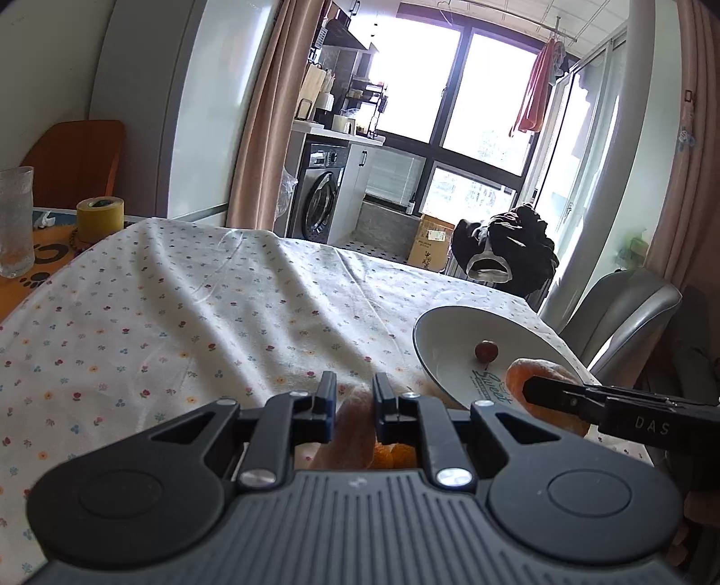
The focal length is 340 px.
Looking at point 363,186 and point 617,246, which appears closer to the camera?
point 617,246

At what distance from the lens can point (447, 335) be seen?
0.354 m

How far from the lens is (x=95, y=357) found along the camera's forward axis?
207 mm

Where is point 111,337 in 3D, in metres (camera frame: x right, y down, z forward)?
(-0.213, 0.032, 0.233)

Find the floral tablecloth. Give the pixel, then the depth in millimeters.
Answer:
(203, 315), 287 millimeters

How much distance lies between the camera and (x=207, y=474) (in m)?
0.056

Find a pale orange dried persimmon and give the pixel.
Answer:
(356, 423)

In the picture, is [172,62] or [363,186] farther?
[363,186]

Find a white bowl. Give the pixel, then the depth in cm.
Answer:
[450,313], 36.9 cm

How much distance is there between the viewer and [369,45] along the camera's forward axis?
1.844 metres

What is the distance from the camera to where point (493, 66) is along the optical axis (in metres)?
2.087

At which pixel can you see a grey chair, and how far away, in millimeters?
[630,306], 872 millimeters

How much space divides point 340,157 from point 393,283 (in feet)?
5.624

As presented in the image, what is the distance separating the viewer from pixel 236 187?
1.125 metres

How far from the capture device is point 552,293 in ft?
4.033

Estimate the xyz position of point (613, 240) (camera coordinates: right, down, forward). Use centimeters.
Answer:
(103.5, -24.4, 103.9)

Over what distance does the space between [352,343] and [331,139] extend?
1730 mm

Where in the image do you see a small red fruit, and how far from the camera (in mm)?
(486, 350), 341 mm

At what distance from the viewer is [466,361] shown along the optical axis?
0.344 metres

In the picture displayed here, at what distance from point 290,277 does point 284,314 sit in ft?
0.246

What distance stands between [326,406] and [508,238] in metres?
1.223

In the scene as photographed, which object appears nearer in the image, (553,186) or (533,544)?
(533,544)
